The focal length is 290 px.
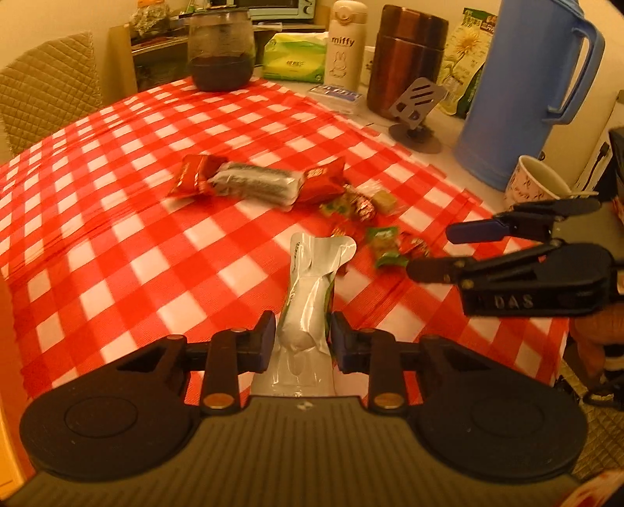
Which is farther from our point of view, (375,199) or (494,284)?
(375,199)

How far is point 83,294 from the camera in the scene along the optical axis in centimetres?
18.5

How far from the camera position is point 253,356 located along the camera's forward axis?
96mm

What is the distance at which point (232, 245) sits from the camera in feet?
0.77

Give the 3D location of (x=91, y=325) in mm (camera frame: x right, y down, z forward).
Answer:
(-161, 60, 171)

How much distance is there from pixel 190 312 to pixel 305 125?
29.3 cm

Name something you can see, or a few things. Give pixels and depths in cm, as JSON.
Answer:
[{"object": "long silver foil snack pouch", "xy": [312, 296], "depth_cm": 15.6}]

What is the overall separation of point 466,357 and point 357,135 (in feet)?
1.14

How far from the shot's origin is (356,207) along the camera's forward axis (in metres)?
0.24

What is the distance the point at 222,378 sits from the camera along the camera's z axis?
0.07 meters

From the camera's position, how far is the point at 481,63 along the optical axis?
402mm

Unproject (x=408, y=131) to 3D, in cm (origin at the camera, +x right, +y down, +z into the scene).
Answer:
(15.8, -17.4, 39.8)

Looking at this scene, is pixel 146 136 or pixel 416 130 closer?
pixel 146 136

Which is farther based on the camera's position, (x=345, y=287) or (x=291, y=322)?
(x=345, y=287)

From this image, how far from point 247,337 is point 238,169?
0.20m

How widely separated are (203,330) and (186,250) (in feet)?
0.24

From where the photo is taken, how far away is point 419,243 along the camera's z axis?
8.65 inches

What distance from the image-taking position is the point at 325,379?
12.2 centimetres
